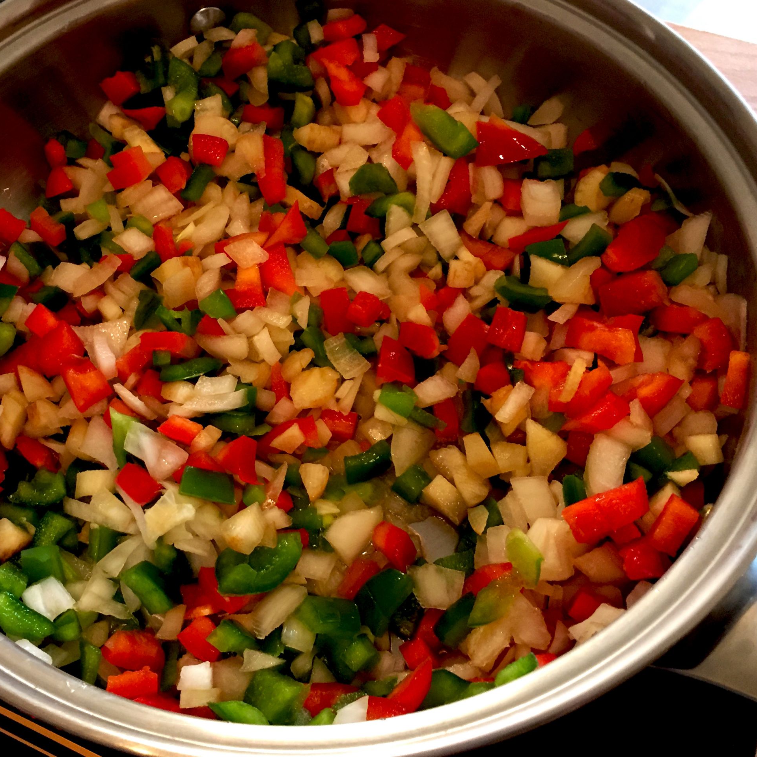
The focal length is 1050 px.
Do you know how wide the diced red bell pepper @ (606, 511) is? No need to be exact.
Answer:
12 millimeters
Do you know how wide the diced green bell pepper @ (257, 566) is? No need to be exact.
Answer:
13 millimeters
Before I go further, how long is the diced red bell pepper @ (606, 511)? No need to be exact.
Answer:
24 millimeters
I need the length of the diced green bell pepper @ (257, 566). No need to be exact.
Answer:
27 millimeters
The diced green bell pepper @ (257, 566) — depth? No need to be exact.
Answer:
314 millimeters
